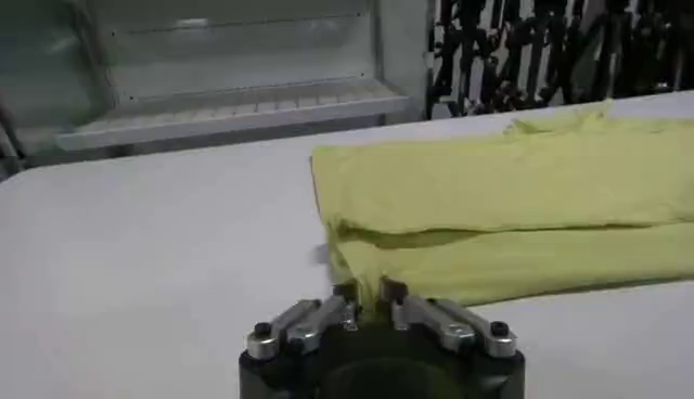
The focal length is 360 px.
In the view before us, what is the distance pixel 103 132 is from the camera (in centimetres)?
90.3

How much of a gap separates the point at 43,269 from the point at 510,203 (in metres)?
0.394

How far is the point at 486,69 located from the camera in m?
1.027

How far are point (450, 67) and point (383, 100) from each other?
0.347 metres

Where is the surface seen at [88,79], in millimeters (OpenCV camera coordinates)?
(-800, -383, 1093)

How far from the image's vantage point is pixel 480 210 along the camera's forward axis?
1.024ft

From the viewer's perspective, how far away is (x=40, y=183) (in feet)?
1.444

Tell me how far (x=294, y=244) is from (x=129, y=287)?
4.81 inches

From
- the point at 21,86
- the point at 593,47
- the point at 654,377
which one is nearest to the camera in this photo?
the point at 654,377

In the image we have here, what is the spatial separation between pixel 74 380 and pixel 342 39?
124.9 cm

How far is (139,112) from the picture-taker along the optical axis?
42.14 inches

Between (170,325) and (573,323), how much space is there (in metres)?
0.238

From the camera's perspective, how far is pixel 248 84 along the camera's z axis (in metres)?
1.250

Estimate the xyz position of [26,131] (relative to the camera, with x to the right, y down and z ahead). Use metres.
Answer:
(-0.729, -0.164, 0.806)

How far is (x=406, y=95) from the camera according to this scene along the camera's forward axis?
38.50 inches

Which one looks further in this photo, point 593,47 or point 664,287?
point 593,47

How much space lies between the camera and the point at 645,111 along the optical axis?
1.796 feet

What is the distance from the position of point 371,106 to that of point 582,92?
0.934m

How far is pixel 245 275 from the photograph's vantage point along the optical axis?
0.851ft

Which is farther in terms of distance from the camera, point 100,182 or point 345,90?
point 345,90

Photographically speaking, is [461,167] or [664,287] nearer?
[664,287]

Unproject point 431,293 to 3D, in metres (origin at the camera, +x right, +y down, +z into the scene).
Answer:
(0.053, 0.057, 0.228)

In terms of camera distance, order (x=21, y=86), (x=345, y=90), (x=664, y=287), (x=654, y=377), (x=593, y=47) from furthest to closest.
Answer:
1. (x=593, y=47)
2. (x=345, y=90)
3. (x=21, y=86)
4. (x=664, y=287)
5. (x=654, y=377)
